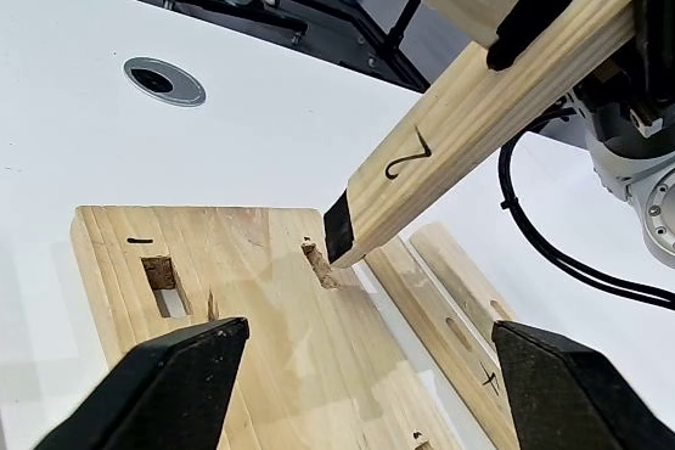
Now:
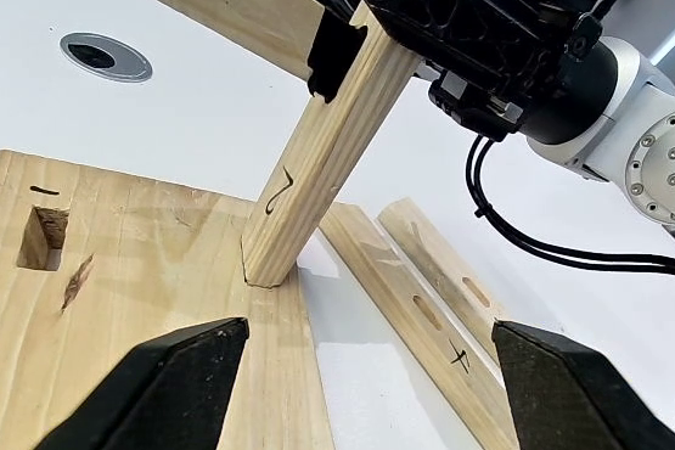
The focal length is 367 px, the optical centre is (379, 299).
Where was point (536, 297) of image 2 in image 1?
[560, 319]
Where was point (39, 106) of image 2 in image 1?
[109, 130]
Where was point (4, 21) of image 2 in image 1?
[70, 43]
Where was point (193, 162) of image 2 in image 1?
[246, 185]
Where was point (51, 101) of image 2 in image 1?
[119, 126]
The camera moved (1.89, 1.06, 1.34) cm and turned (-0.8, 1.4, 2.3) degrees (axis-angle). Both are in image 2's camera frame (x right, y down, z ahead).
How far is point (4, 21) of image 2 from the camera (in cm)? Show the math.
Match in image 1: (70, 43)
Lens distortion: too large to triangulate
Depth by eye ≈ 23.1 cm
